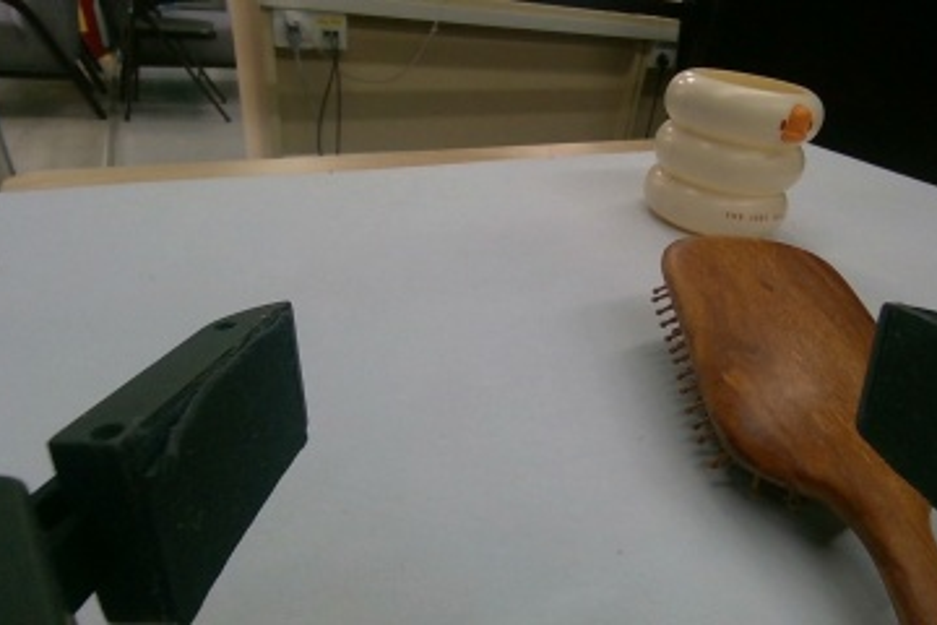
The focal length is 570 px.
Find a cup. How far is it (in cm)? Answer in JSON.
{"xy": [735, 152], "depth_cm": 36.3}
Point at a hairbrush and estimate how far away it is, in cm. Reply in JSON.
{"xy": [763, 350], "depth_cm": 19.5}
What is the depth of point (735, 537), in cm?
17.9
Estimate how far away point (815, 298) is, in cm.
22.0
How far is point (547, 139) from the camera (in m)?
1.876
